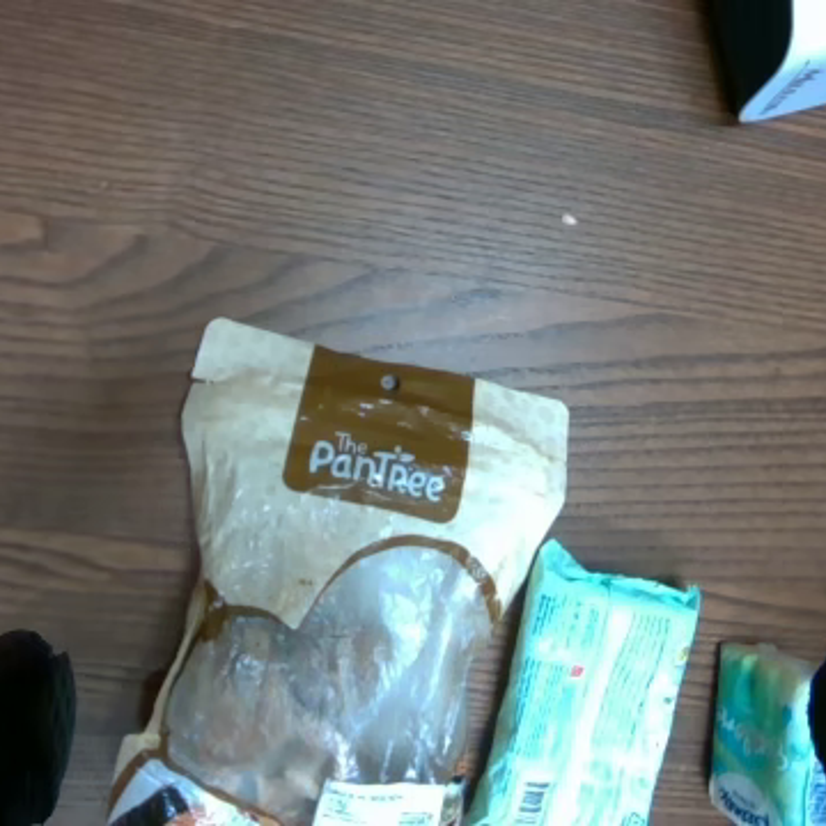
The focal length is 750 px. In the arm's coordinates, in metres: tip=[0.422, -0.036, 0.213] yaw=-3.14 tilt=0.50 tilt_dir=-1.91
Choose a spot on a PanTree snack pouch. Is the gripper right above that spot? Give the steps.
PanTree snack pouch: pixel (382, 469)
Where the gripper would land: (322, 509)
Offset right in the picture ≈ 0.023 m
Offset up in the picture ≈ 0.015 m
Picture right, in the arm's axes = (cos(yaw), sin(yaw)) = (cos(-3.14), sin(-3.14)) = (-1.000, -0.002)
Picture up, in the arm's axes = (-sin(yaw), cos(yaw)) = (0.002, -1.000)
Move = offset right × picture right + offset up × picture up = 0.023 × (-1.000, -0.002) + 0.015 × (0.002, -1.000) = (-0.023, -0.015) m
New position = tip + move = (0.422, -0.036) + (-0.023, -0.015) = (0.399, -0.051) m
Distance to move = √((-0.023)² + (-0.015)²) = 0.027 m
Lined up (within 0.02 m)? 0.027 ≥ 0.02, so no
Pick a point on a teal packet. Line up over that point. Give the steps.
Teal packet: pixel (606, 634)
Where the gripper would land: (322, 509)
Offset right in the picture ≈ 0.116 m
Offset up in the picture ≈ -0.052 m
Picture right, in the arm's axes = (cos(yaw), sin(yaw)) = (cos(-3.14), sin(-3.14)) = (-1.000, -0.002)
Picture up, in the arm's axes = (-sin(yaw), cos(yaw)) = (0.002, -1.000)
Move = offset right × picture right + offset up × picture up = 0.116 × (-1.000, -0.002) + (-0.052) × (0.002, -1.000) = (-0.116, 0.052) m
New position = tip + move = (0.422, -0.036) + (-0.116, 0.052) = (0.306, 0.016) m
Distance to move = √((-0.116)² + 0.052²) = 0.127 m
Lined up before moving (within 0.02 m)? 0.127 ≥ 0.02, so no
